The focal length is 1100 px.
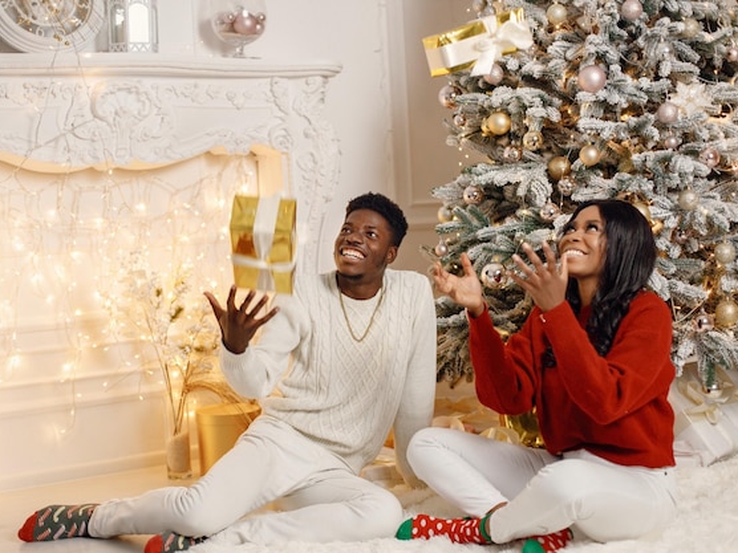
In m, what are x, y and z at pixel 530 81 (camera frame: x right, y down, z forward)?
(0.48, -0.58, 3.26)

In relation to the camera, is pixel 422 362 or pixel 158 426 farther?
pixel 158 426

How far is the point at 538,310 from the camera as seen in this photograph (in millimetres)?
2656

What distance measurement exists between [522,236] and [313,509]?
102 cm

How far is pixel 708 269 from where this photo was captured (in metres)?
3.20

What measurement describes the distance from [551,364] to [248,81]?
147cm

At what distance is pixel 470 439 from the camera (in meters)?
2.70

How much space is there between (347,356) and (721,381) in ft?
4.06

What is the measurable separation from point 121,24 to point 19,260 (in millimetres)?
804

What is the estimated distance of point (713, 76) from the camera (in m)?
3.29

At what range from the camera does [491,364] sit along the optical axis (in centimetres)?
257

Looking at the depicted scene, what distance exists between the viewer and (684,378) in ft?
11.1

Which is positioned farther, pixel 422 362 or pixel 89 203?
pixel 89 203

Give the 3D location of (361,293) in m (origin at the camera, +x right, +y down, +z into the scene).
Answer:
(-0.02, 0.04, 2.84)

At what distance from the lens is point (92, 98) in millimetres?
3252

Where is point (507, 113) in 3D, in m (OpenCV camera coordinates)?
(0.41, -0.48, 3.23)

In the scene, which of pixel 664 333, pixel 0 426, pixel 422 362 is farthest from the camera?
pixel 0 426

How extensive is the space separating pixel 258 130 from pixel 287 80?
0.19 metres

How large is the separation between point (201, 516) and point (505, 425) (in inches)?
47.7

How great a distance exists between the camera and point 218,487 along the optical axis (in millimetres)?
2553

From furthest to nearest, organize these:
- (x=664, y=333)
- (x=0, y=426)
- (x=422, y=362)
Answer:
(x=0, y=426) > (x=422, y=362) > (x=664, y=333)

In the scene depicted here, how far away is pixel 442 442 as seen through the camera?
2.67 m
